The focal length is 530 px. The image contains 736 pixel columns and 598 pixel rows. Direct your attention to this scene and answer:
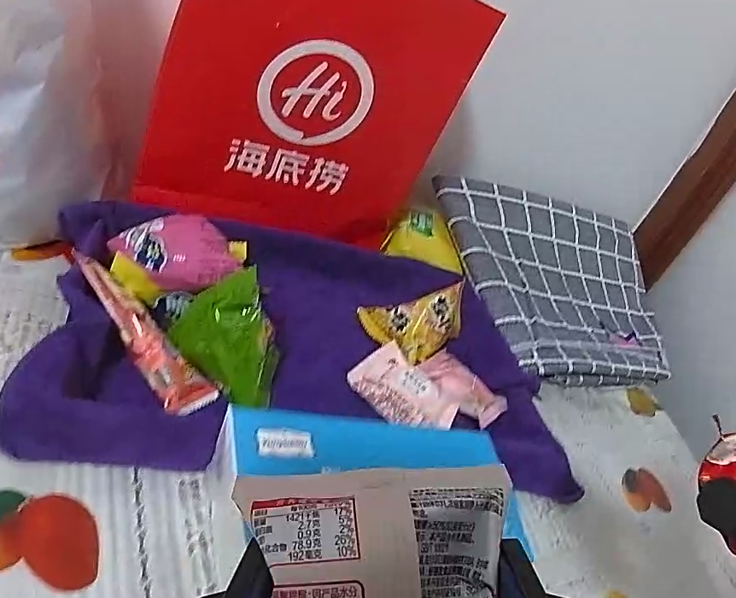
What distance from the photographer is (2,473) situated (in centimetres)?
20.7

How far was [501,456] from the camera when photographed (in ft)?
1.067

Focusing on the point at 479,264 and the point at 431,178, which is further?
the point at 431,178

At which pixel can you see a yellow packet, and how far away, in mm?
[416, 320], 398 mm

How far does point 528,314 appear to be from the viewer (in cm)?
48.8

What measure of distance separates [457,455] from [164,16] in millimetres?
415

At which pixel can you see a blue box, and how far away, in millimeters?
(309, 444), 232 millimeters

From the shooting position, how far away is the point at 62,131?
30.2 cm

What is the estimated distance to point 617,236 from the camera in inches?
26.03

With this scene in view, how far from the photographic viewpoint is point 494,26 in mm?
364

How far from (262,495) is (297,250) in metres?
0.335

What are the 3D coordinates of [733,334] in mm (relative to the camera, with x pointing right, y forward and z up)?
(510, 611, -22)

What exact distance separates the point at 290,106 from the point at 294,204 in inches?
3.39

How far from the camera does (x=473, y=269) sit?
492 millimetres

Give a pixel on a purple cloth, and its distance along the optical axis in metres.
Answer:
(300, 312), 0.403 metres

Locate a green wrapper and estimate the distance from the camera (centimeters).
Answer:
[228, 329], 29.0 centimeters

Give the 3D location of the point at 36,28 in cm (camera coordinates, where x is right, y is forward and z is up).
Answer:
(-19.1, 23.6, 17.3)

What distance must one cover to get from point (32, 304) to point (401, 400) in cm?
26.1

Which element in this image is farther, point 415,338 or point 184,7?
point 415,338

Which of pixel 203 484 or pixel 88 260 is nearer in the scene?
pixel 203 484

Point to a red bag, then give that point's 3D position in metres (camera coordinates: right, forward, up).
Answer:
(309,73), at (-0.042, 0.353, 0.165)

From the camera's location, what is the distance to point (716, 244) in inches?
25.58

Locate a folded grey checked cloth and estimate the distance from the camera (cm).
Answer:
(557, 278), 57.3 cm
